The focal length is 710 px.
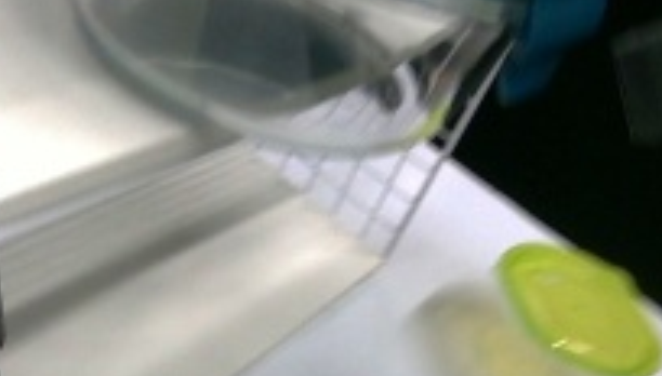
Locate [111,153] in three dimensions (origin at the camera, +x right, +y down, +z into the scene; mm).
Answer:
(-54, -8, 171)

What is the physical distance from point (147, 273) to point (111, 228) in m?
0.038

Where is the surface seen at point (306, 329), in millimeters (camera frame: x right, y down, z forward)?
(-15, 85, 423)

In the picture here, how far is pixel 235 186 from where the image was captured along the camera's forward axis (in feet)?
1.559

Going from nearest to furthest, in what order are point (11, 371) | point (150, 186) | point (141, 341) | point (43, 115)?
1. point (43, 115)
2. point (11, 371)
3. point (141, 341)
4. point (150, 186)

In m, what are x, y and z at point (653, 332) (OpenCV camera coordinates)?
(0.203, 0.091, 0.459)

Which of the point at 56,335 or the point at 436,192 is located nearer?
the point at 56,335

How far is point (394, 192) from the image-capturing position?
56.4 centimetres

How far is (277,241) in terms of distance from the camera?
0.449 meters

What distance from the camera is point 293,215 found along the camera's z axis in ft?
1.563

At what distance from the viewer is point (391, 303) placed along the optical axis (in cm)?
47.0

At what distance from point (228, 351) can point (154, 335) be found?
0.040 m

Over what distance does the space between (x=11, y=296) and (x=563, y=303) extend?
32.3cm

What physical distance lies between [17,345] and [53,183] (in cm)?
19.8

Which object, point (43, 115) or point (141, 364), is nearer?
point (43, 115)

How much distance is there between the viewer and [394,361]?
432 millimetres

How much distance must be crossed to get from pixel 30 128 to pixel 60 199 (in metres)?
0.021

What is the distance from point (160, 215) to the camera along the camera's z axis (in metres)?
0.424

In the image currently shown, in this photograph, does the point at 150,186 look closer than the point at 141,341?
No

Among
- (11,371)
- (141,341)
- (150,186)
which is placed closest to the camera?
(11,371)

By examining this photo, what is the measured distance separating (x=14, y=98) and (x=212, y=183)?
0.296 m

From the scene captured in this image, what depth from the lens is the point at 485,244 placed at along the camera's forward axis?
1.861ft

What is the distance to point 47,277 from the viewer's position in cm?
35.6
